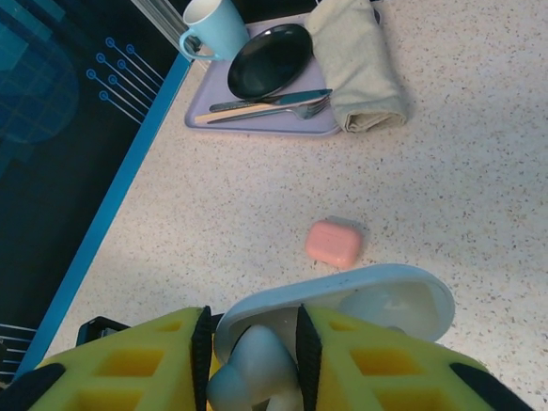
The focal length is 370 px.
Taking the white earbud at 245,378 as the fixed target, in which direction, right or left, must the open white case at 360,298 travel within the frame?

Left.

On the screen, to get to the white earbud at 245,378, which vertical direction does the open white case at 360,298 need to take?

Down.

